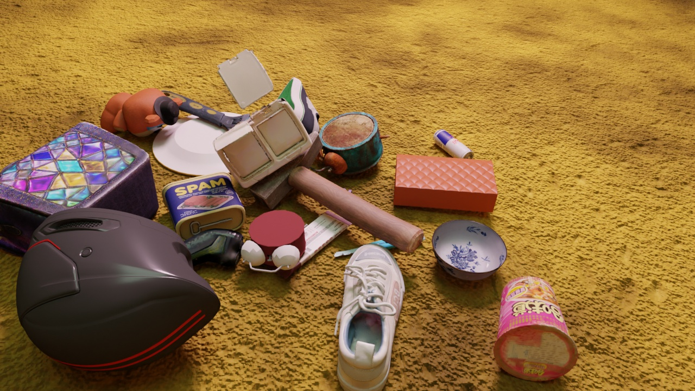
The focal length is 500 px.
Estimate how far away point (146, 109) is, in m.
0.94
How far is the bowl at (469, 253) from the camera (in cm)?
76.7
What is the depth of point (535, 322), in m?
0.60
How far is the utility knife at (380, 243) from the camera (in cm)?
79.3
